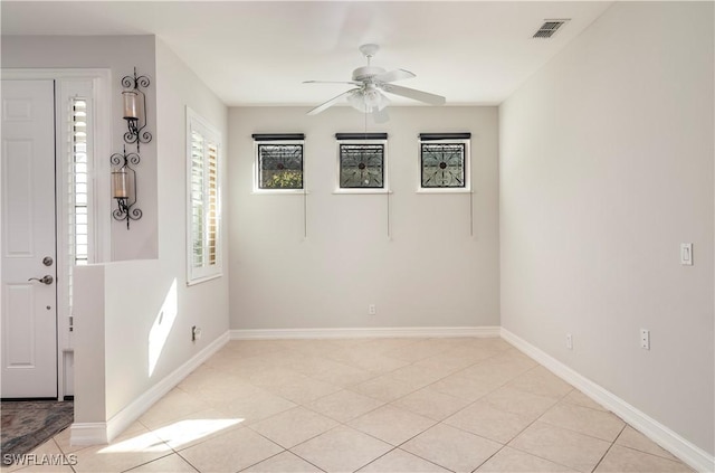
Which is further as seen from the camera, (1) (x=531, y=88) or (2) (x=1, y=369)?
(1) (x=531, y=88)

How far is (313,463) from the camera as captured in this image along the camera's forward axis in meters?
2.31

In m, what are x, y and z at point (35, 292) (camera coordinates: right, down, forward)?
(-2.57, 0.44, 3.26)

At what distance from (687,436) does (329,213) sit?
154 inches

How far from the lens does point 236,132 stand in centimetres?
520

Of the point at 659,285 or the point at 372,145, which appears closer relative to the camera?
the point at 659,285

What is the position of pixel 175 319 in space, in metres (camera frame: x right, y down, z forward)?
(-1.61, 0.73, 3.62)

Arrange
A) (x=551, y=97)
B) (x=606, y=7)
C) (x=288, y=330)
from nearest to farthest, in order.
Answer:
(x=606, y=7) < (x=551, y=97) < (x=288, y=330)

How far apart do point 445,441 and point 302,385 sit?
145cm

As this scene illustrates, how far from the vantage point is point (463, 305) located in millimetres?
5230

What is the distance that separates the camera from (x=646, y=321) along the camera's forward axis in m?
2.62

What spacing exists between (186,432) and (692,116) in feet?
11.8

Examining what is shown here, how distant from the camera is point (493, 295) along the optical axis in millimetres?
5230

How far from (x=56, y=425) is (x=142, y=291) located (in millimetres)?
1053

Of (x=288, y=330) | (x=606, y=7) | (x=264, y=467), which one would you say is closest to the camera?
(x=264, y=467)

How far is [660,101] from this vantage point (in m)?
2.47

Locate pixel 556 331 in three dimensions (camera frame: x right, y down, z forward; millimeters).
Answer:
(1847, 880, 3789)

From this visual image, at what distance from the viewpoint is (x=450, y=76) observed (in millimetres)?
4227

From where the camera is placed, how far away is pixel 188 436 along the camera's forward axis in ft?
8.68

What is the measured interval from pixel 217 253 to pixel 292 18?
2.70 metres

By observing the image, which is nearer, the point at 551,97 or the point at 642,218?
the point at 642,218

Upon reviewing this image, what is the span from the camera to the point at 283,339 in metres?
5.16

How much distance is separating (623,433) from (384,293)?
2.98 meters
